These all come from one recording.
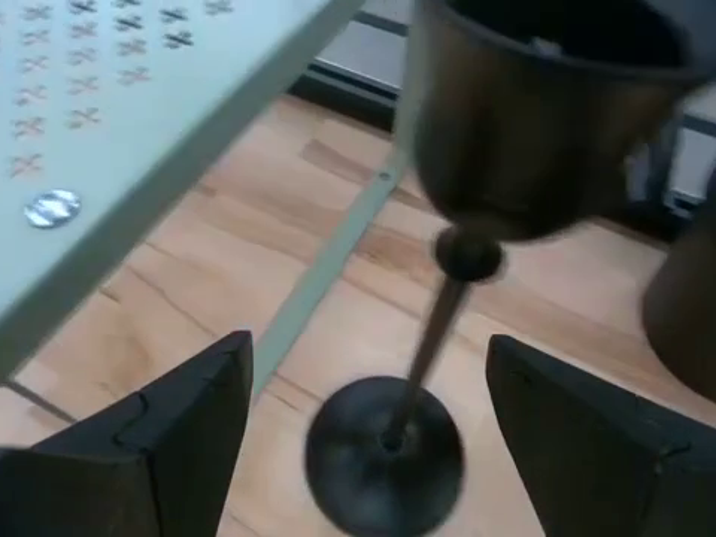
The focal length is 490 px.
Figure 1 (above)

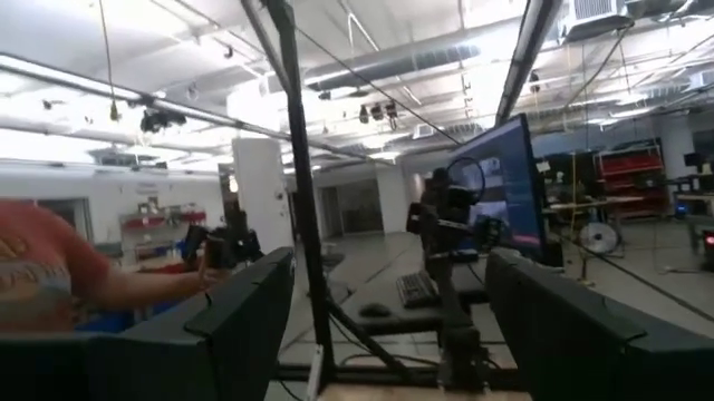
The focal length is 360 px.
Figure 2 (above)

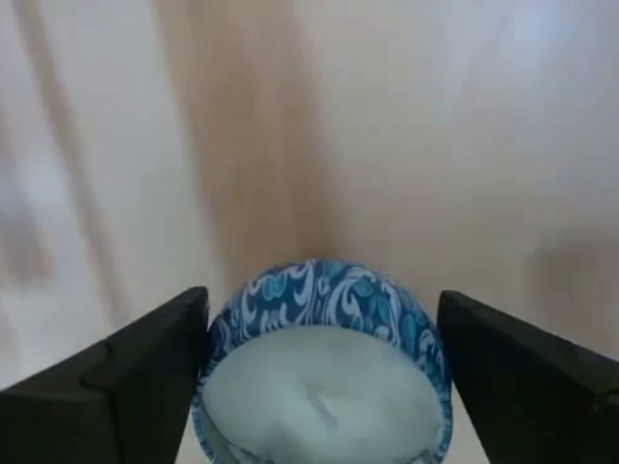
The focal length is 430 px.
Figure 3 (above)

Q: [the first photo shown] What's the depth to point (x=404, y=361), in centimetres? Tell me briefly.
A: 23.4 centimeters.
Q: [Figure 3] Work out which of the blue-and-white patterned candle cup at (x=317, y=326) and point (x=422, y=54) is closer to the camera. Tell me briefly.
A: Looks like the blue-and-white patterned candle cup at (x=317, y=326).
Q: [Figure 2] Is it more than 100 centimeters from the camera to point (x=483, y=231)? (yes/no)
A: no
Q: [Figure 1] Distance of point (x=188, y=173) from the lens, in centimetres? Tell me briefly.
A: About 9.9 centimeters from the camera.
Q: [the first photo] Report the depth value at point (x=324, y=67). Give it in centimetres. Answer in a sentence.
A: It's 32.5 centimeters away.
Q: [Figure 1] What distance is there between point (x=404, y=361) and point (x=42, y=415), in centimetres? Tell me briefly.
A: Close to 16.8 centimeters.
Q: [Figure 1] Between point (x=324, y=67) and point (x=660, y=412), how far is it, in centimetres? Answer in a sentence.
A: It's about 30.4 centimeters.
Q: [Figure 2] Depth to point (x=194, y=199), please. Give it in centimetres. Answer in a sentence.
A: I'd say 530.5 centimeters.
